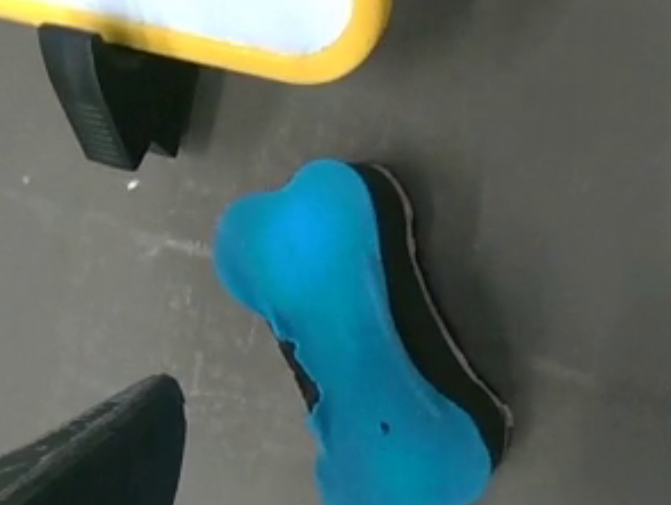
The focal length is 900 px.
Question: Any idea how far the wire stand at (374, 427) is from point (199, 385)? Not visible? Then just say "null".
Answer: null

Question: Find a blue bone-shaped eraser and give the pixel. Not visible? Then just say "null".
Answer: (354, 380)

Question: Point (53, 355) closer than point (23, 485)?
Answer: no

